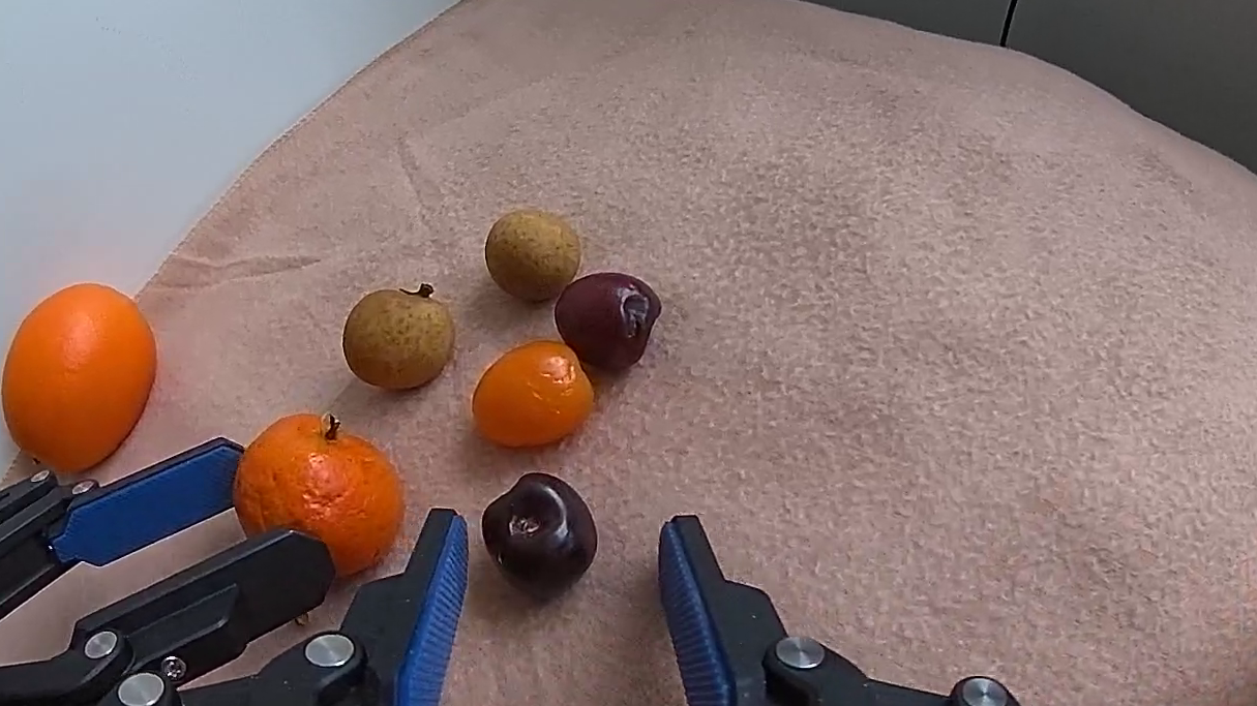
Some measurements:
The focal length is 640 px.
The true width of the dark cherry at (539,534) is 2.1 cm.
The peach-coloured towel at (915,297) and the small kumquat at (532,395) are 9.5 cm apart.
